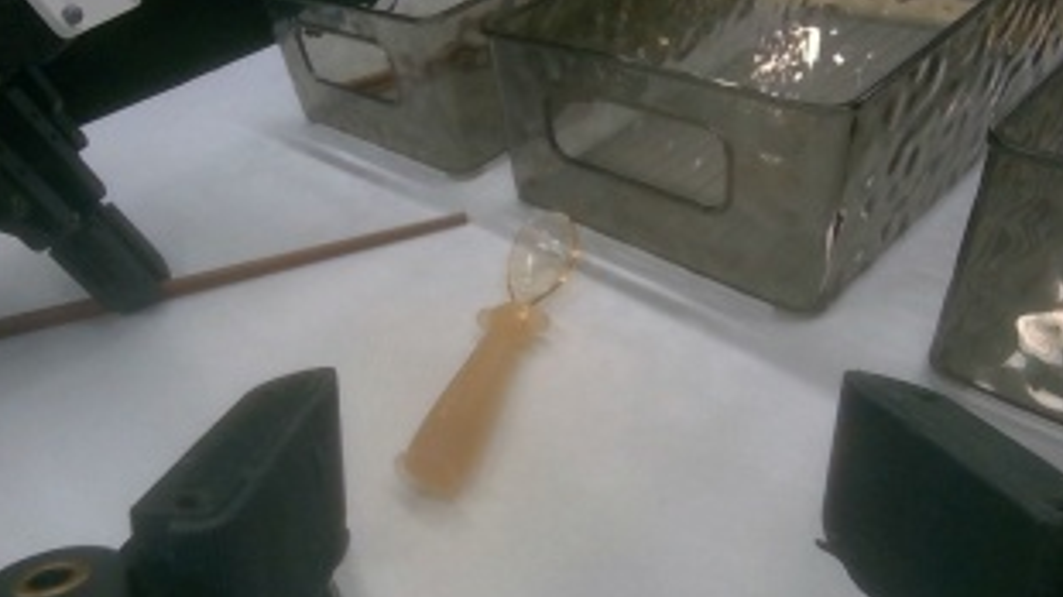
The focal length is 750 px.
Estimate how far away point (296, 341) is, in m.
0.29
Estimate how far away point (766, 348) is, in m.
0.25
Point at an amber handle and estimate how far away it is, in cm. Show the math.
Pixel: (450, 440)
Edges: (450, 382), (498, 410)
Size in the image = √((498 − 450)² + (410 − 382)²) = 56 px
Actual size ≈ 1.8 cm
Distance = focal length × actual size / size in the image = 750 × 1.8 / 56 = 24.1 cm
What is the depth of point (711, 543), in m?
0.20
